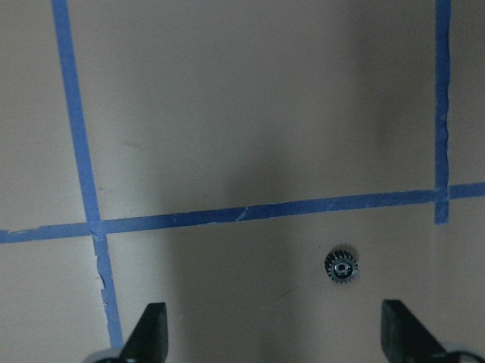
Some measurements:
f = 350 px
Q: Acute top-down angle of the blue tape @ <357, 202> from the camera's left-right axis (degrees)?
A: 6 degrees
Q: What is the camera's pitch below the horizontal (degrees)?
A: 80 degrees
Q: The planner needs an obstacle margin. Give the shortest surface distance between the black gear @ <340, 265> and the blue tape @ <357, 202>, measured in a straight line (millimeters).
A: 29 mm
